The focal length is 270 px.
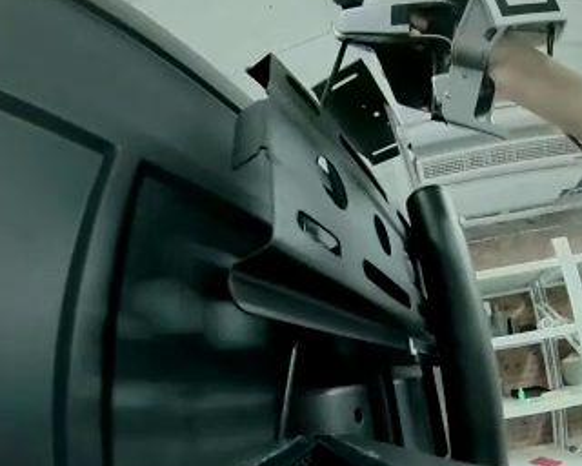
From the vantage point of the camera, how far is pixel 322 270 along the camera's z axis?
0.354 ft

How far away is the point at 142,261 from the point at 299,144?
94 mm

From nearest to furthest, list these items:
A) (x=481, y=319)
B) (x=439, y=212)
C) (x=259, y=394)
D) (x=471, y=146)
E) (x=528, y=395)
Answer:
1. (x=259, y=394)
2. (x=481, y=319)
3. (x=439, y=212)
4. (x=528, y=395)
5. (x=471, y=146)

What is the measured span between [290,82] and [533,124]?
91.16 inches

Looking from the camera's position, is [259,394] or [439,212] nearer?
[259,394]

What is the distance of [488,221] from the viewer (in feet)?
7.096

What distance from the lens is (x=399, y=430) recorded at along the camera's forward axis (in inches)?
7.10

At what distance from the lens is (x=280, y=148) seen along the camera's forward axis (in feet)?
0.405

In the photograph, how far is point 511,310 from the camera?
180.2cm

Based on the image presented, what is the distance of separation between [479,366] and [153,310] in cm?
23.2

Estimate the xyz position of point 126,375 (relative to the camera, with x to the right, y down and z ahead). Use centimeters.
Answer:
(-7.0, 5.6, 9.5)

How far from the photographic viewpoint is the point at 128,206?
5.24 inches

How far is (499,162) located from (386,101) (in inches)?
70.52

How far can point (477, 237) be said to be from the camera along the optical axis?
220.4cm

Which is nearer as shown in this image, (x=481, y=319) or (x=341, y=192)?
(x=341, y=192)

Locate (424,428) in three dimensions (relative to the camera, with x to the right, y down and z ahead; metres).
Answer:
(0.157, 0.220, 0.243)

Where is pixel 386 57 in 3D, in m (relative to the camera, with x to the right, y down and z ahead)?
(0.082, -0.163, 0.234)

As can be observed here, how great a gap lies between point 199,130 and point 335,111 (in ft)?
1.374

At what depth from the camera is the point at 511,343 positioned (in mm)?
1215

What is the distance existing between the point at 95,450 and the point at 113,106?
178 millimetres

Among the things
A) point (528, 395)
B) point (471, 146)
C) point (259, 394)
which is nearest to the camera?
point (259, 394)

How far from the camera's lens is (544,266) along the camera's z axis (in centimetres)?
136.1

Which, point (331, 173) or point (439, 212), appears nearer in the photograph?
point (331, 173)
